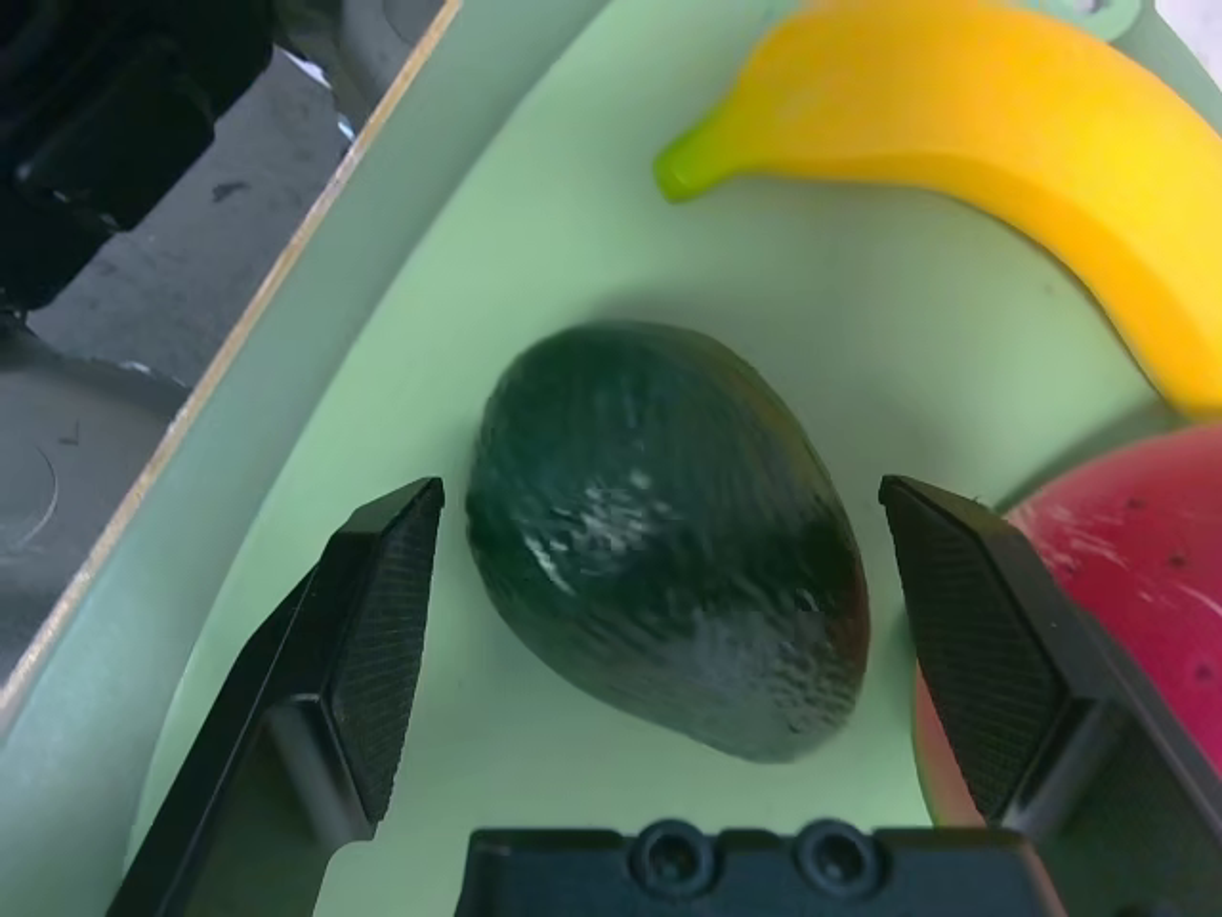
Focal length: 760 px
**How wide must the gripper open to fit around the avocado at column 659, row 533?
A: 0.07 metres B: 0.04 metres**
A: 0.07 metres

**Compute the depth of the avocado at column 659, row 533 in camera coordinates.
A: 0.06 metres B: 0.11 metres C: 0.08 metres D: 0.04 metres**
B: 0.11 metres

